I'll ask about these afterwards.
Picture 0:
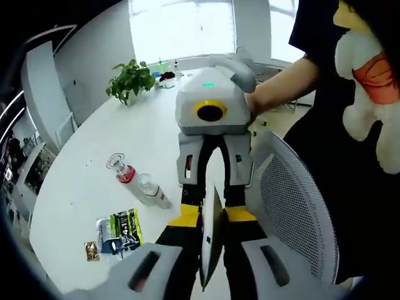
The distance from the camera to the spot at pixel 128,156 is 18.1 in.
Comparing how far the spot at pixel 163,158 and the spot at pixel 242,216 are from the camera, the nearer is the spot at pixel 242,216.
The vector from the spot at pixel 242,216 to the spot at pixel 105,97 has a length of 124.9 in.
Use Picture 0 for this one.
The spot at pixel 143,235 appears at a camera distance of 9.9 in.
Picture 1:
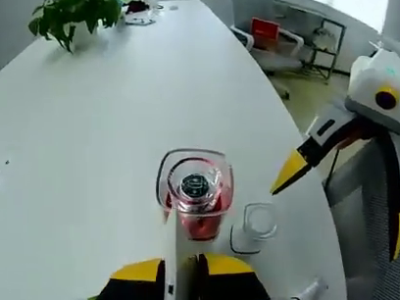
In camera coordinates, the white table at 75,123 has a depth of 14.7 in.
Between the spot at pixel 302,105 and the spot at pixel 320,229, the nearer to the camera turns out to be the spot at pixel 320,229.
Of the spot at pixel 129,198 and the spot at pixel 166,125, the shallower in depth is the spot at pixel 129,198.
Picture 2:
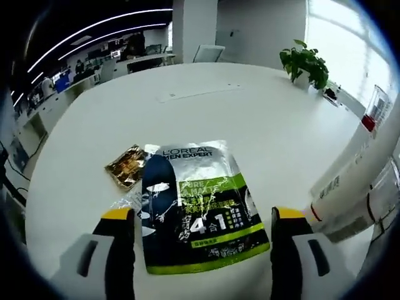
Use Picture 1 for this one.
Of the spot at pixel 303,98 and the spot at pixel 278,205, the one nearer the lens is the spot at pixel 278,205.
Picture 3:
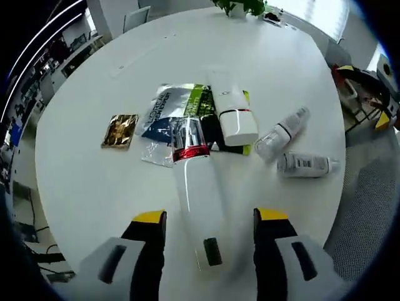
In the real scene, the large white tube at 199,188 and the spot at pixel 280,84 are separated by 10.4 in, point to point.
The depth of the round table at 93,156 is 6.7 in.
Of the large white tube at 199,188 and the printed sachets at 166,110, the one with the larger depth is the printed sachets.
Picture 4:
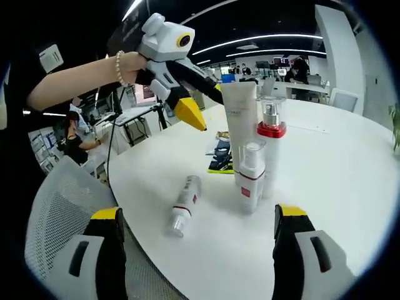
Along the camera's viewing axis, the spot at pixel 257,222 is 6.7 in out.
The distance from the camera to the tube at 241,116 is 7.1 in.
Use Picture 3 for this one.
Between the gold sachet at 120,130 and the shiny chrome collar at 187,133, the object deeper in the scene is the gold sachet.
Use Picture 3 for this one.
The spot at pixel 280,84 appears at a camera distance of 8.7 in.
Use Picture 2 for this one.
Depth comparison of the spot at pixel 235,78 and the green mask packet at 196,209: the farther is the spot at pixel 235,78.
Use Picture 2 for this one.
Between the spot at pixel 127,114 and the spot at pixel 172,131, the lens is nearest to the spot at pixel 172,131.
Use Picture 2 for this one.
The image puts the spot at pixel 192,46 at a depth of 80.0 in.
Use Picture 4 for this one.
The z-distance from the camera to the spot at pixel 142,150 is 20.0 in.
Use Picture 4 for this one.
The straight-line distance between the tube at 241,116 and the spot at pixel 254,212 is 6.1 in.
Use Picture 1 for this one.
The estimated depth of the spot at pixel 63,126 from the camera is 14.3 in.
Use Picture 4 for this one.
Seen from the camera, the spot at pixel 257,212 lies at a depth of 7.3 in.
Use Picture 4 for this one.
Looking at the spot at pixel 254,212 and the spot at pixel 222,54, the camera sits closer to the spot at pixel 254,212.
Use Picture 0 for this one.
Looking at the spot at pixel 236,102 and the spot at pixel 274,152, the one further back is the spot at pixel 274,152.
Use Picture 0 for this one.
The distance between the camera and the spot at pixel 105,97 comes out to 83.5 in.
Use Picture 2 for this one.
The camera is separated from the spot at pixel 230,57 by 103.4 in.
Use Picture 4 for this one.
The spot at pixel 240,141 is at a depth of 7.9 in.
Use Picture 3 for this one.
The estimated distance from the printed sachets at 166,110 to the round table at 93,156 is 6.0 in.
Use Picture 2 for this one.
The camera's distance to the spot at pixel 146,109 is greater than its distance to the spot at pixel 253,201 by 5.6 in.
